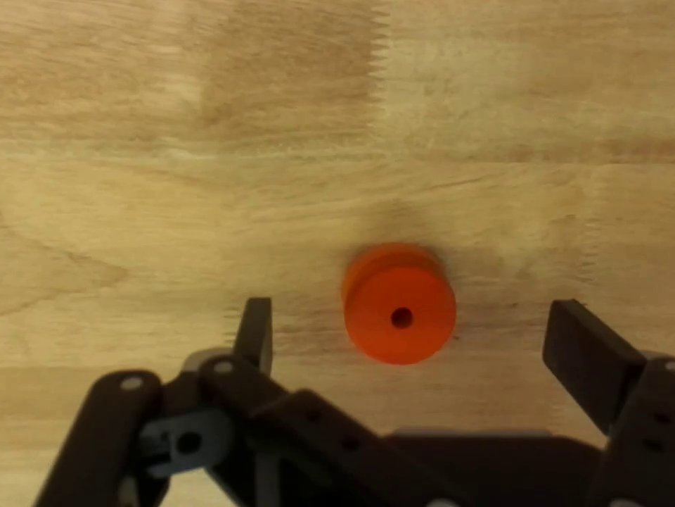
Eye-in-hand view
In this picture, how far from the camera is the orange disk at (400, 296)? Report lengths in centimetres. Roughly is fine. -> 17 cm
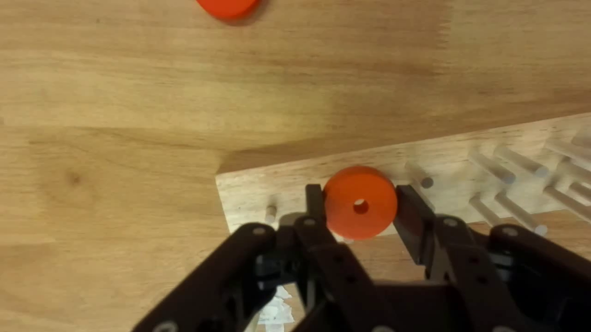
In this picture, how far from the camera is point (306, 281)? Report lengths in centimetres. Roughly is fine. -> 11 cm
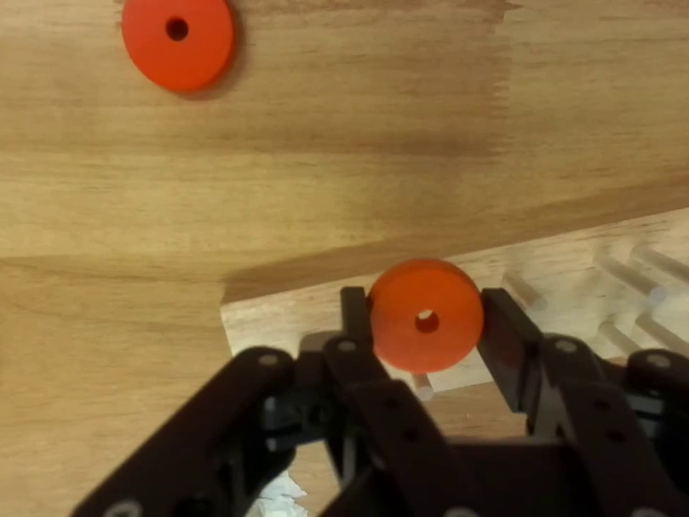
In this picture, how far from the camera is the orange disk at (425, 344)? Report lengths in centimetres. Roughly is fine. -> 16 cm
